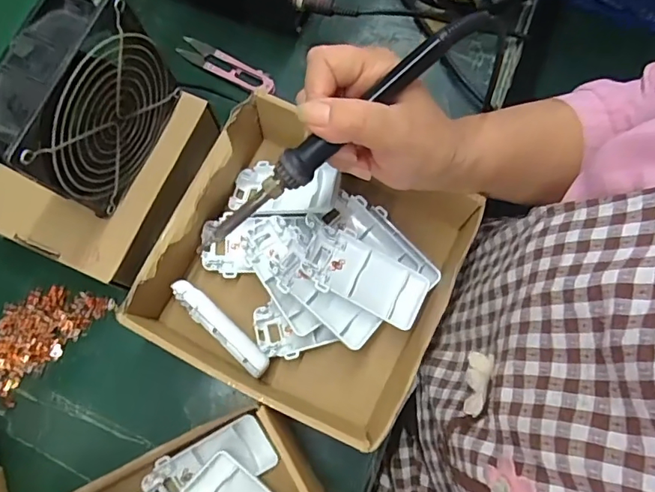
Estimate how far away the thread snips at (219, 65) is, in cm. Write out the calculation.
Edges: (178, 48), (271, 94)
True span ≈ 9.7 cm
Span in the image = √((271 − 178)² + (94 − 48)²) = 104 px
Focal length ≈ 510 px
Distance = focal length × true span ÷ span in the image = 510 × 9.7 ÷ 104 = 47.6 cm
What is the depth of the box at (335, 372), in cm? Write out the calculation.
Edges: (174, 209), (432, 336)
True span ≈ 22.1 cm
Span in the image = √((432 − 174)² + (336 − 209)²) = 288 px
Distance = focal length × true span ÷ span in the image = 510 × 22.1 ÷ 288 = 39.1 cm
